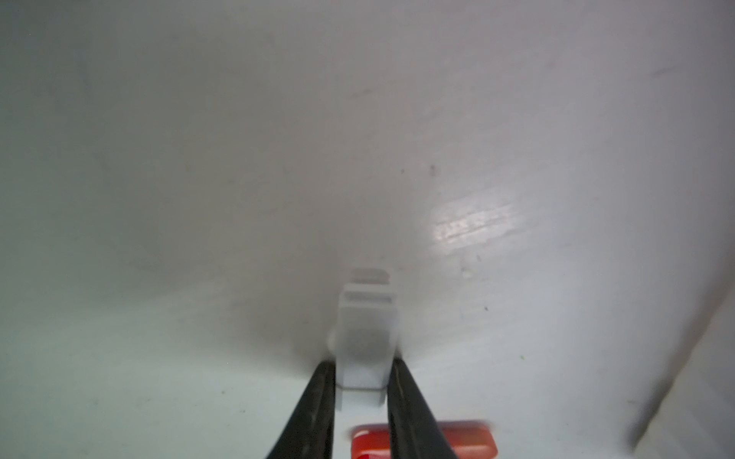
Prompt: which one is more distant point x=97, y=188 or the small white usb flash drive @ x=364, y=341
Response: the small white usb flash drive @ x=364, y=341

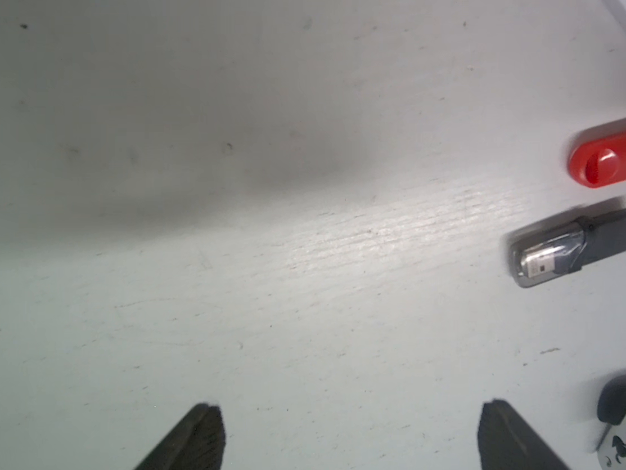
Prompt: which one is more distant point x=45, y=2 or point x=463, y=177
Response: point x=463, y=177

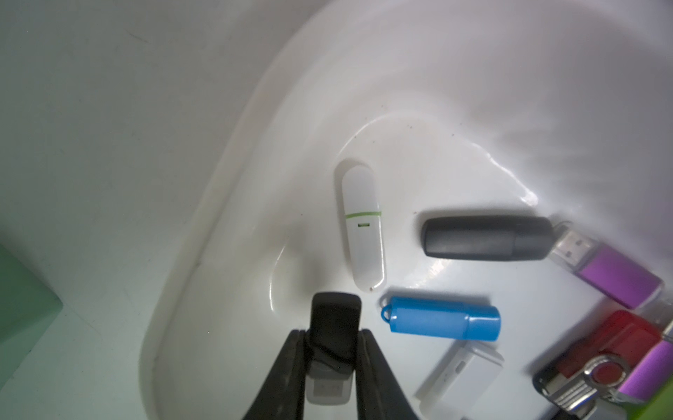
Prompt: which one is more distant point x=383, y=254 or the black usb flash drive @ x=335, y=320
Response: point x=383, y=254

